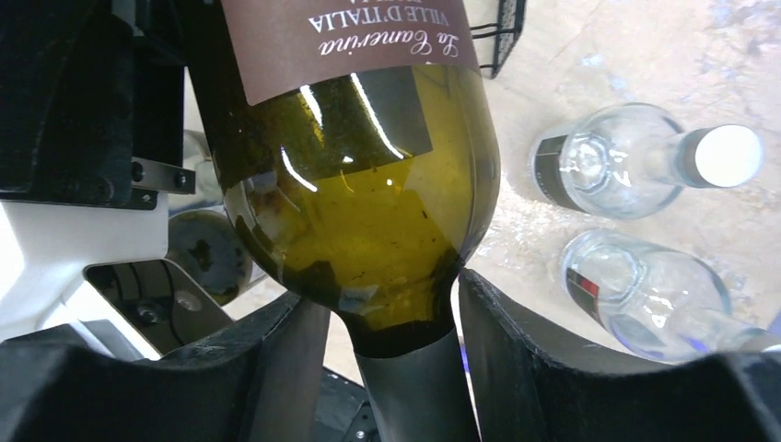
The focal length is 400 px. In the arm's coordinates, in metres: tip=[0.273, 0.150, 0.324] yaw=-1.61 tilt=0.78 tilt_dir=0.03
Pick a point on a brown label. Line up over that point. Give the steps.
Brown label: at (305, 41)
Where the gripper would land: (392, 297)
Error right in the image ≈ -0.014 m
Error up in the image ≈ 0.068 m
Image right, in the arm's axes = (cos(yaw), sin(yaw)) = (cos(-1.61), sin(-1.61)) = (-0.039, -0.999)
Image up, in the arm's axes = (-sin(yaw), cos(yaw)) = (0.999, -0.039)
Move = error right * image right + error up * image up = -0.014 * (-0.039, -0.999) + 0.068 * (0.999, -0.039) = (0.068, 0.011) m
New position = tip + move = (0.273, 0.150) + (0.068, 0.011) = (0.341, 0.161) m
Length of the move = sqrt(0.068^2 + 0.011^2) = 0.069 m
Lined up to begin with (within 0.02 m)? 0.069 >= 0.02, so no
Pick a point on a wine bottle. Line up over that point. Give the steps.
Wine bottle: at (337, 82)
Where the gripper would land: (392, 297)
Error right in the image ≈ -0.006 m
Error up in the image ≈ 0.059 m
Image right, in the arm's axes = (cos(yaw), sin(yaw)) = (cos(-1.61), sin(-1.61)) = (-0.039, -0.999)
Image up, in the arm's axes = (-sin(yaw), cos(yaw)) = (0.999, -0.039)
Move = error right * image right + error up * image up = -0.006 * (-0.039, -0.999) + 0.059 * (0.999, -0.039) = (0.059, 0.004) m
New position = tip + move = (0.273, 0.150) + (0.059, 0.004) = (0.332, 0.154) m
Length of the move = sqrt(0.059^2 + 0.004^2) = 0.059 m
Lined up to begin with (within 0.02 m)? 0.059 >= 0.02, so no
